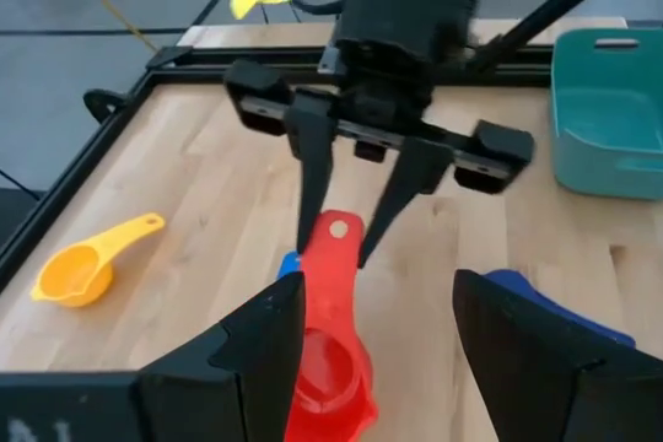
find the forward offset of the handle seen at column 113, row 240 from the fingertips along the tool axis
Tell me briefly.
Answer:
292 mm in the pointing direction.
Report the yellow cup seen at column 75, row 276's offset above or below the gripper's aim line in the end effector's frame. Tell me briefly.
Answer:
Move the gripper 140 mm down.
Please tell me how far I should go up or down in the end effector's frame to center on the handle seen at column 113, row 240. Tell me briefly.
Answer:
Move 103 mm down.
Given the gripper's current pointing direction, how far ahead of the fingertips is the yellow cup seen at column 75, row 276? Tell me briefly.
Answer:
It's 277 mm.
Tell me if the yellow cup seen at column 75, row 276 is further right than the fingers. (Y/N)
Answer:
N
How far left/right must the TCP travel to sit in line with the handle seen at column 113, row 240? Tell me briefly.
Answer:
Probably 257 mm to the left.
